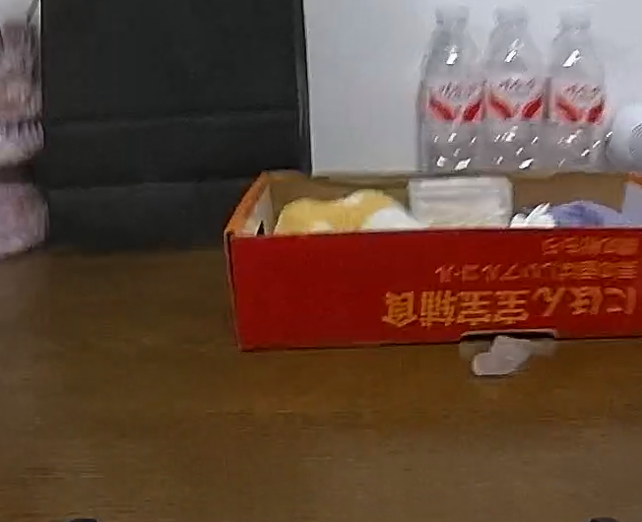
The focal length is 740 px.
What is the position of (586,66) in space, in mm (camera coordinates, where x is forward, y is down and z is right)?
(687, -200, 262)

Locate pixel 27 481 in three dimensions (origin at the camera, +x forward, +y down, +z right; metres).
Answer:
(0.290, 0.092, -0.128)

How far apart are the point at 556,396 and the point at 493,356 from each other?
0.047 meters

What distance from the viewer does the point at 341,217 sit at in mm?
549

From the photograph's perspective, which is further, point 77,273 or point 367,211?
point 77,273

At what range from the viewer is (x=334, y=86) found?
2.456ft

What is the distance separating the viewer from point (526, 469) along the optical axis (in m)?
0.287

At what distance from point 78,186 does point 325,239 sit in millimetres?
362

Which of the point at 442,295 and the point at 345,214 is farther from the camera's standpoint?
the point at 345,214

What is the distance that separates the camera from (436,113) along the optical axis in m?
0.700

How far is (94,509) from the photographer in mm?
271

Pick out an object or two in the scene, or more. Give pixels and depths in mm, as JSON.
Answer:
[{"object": "brown wooden bench", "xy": [310, 472], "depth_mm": 295}]

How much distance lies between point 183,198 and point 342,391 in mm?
352

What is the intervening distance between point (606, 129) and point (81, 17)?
0.520m

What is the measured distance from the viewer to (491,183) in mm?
582

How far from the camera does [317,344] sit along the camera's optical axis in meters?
0.420

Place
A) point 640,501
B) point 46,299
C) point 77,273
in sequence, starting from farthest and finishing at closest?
point 77,273 > point 46,299 > point 640,501

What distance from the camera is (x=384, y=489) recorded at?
0.279m
